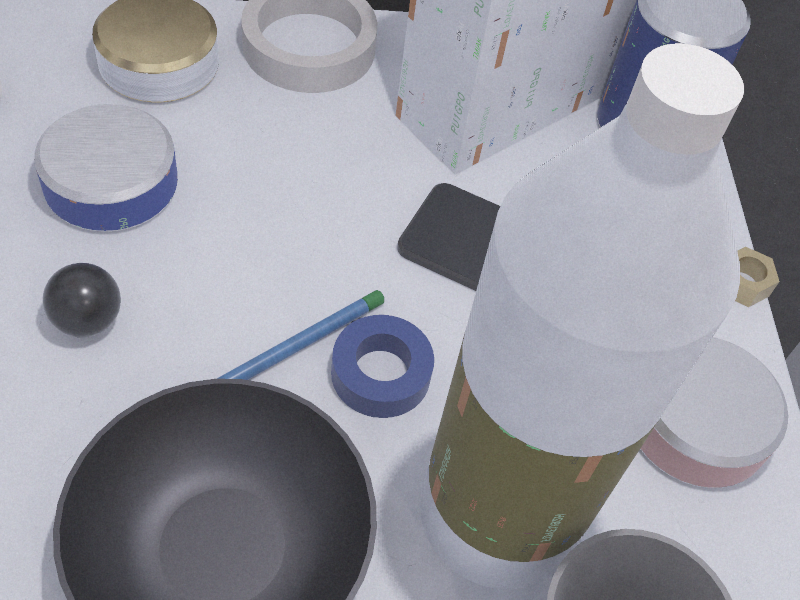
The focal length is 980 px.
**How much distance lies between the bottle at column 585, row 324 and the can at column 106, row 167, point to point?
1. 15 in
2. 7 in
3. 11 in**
1

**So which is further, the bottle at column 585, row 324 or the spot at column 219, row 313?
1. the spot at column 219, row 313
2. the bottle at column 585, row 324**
1

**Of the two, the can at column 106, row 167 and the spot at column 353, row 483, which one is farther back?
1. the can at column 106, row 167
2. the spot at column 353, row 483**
1

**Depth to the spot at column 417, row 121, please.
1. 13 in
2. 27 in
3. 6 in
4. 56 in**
2

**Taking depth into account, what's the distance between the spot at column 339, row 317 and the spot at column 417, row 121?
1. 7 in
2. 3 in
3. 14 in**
1

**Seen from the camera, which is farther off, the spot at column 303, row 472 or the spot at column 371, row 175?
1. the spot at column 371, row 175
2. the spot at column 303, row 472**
1

